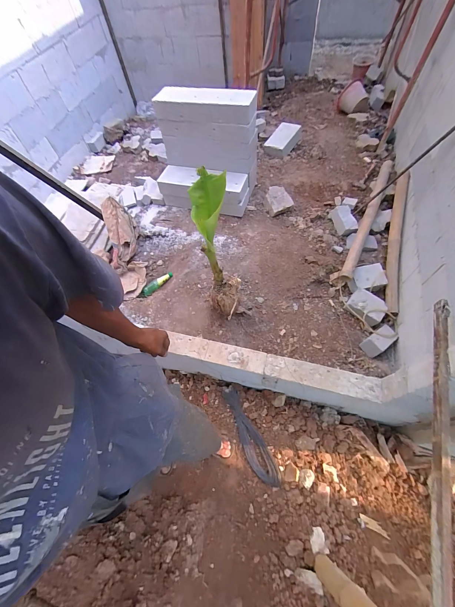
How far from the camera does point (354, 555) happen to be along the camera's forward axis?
865 mm

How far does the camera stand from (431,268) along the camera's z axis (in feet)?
4.116

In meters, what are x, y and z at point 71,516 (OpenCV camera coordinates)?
(-0.181, 0.247, 0.302)

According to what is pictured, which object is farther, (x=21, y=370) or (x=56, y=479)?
(x=56, y=479)

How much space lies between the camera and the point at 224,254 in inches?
64.00

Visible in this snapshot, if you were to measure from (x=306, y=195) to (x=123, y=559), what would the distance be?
208.4 centimetres

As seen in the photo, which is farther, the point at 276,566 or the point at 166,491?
the point at 166,491

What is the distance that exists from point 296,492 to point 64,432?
1.014 meters

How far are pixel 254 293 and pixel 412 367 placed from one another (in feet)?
2.890

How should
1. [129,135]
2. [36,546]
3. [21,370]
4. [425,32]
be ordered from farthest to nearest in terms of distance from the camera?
[129,135] → [425,32] → [36,546] → [21,370]

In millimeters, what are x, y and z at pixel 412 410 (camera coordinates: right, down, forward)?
(680, 391, 953)

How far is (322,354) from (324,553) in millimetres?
807

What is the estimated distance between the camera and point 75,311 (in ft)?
1.383

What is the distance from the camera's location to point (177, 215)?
69.84 inches

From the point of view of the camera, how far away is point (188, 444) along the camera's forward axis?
0.624 m

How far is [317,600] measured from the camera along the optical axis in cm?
78.0

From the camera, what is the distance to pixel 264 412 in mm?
1193

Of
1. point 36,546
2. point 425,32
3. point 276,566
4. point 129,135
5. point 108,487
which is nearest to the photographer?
point 36,546

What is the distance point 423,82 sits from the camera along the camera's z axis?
1.648m

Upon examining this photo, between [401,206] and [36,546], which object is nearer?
[36,546]

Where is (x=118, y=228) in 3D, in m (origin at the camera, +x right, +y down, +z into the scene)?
(-0.694, -0.477, 1.653)

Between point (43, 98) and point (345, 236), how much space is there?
2.360 meters

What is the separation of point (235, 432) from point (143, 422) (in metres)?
0.814
